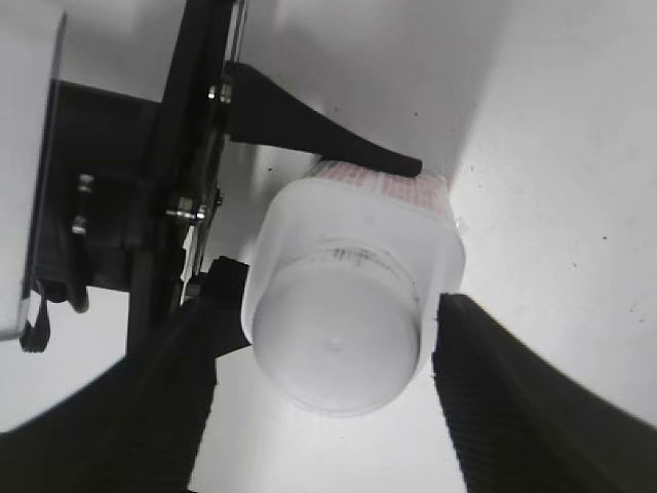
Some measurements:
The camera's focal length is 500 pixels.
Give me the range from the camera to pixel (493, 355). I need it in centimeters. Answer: Pixel (493, 355) sits about 8.9 centimeters away.
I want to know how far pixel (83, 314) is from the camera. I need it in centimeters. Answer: I'd say 28.3 centimeters.
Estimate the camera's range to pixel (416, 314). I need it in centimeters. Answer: 11.5 centimeters.
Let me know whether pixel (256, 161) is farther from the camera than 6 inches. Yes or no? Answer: Yes.
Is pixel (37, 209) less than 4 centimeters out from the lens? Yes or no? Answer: No.
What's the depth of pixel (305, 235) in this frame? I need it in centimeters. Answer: Close to 13.1 centimeters.
